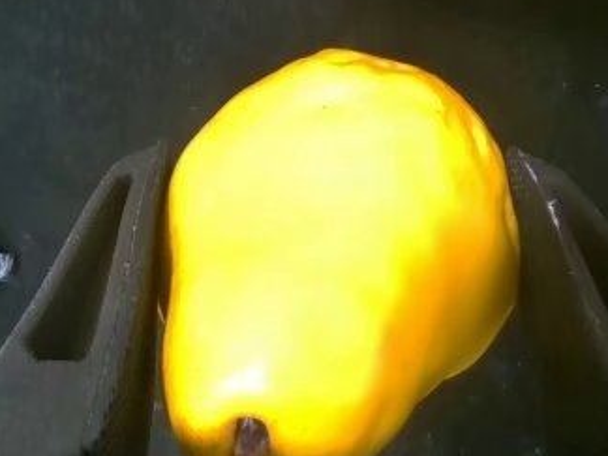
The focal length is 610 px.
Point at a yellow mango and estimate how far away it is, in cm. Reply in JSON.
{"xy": [344, 228], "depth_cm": 9.4}
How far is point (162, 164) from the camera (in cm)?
12.1
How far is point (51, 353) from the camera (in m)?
0.090
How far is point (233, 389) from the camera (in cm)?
8.2
